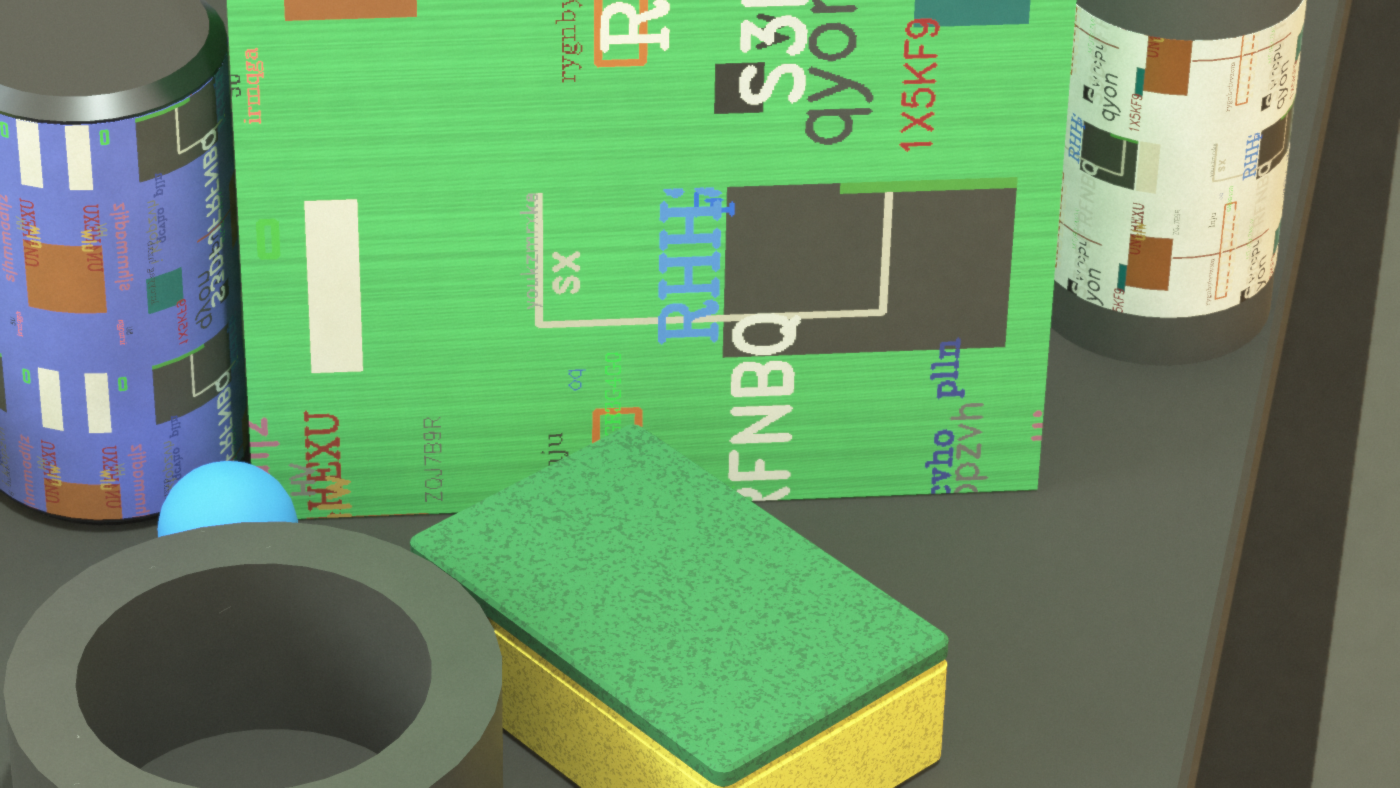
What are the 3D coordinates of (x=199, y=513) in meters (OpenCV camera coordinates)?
(-0.116, 0.028, 1.017)

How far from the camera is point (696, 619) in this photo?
977mm

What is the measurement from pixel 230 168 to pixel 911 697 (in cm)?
20.5

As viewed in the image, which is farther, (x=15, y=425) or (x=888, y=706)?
(x=15, y=425)

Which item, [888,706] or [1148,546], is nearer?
[888,706]

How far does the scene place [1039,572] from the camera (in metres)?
1.051

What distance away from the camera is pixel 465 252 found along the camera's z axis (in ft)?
3.347

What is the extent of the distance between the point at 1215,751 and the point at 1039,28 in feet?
3.492

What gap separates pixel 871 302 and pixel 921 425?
39 millimetres

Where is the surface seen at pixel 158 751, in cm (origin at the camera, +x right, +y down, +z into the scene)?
(-12.2, 8.1, 99.0)

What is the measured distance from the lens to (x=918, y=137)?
1012 millimetres

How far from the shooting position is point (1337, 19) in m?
1.261

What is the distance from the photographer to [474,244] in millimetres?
1019

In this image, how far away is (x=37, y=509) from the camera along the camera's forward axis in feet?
3.466

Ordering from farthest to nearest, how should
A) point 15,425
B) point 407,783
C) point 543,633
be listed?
point 15,425 → point 543,633 → point 407,783

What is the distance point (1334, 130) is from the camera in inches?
71.48

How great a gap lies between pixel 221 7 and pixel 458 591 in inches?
13.31

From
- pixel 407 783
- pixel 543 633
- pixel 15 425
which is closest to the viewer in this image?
pixel 407 783

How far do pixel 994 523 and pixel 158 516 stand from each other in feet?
0.663

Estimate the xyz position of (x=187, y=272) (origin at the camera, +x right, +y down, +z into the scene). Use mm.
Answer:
(-119, -28, 1023)

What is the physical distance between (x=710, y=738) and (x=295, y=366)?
15.6 centimetres

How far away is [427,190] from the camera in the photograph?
100.9cm
